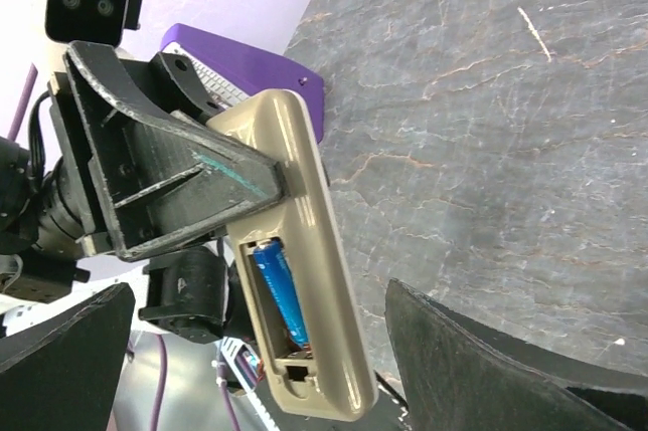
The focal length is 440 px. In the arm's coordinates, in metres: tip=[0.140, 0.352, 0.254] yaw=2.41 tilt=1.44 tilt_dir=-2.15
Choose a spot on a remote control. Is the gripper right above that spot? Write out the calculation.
Remote control: pixel (310, 231)
Spot straight below the gripper: (308, 307)
Offset right in the image: about 0.013 m
Offset up in the image: about 0.024 m
Image right, in the arm's axes = (cos(yaw), sin(yaw)) = (cos(2.41), sin(2.41)) = (-0.744, 0.668)
Image up, in the arm's axes = (-sin(yaw), cos(yaw)) = (-0.668, -0.744)
Move = offset right * image right + offset up * image up = 0.013 * (-0.744, 0.668) + 0.024 * (-0.668, -0.744) = (-0.026, -0.009) m
Goal = tip + move = (0.140, 0.352) + (-0.026, -0.009) = (0.114, 0.343) m
Distance to move = sqrt((-0.026)^2 + (-0.009)^2) = 0.028 m
Lined up (within 0.02 m)? 0.028 >= 0.02, so no
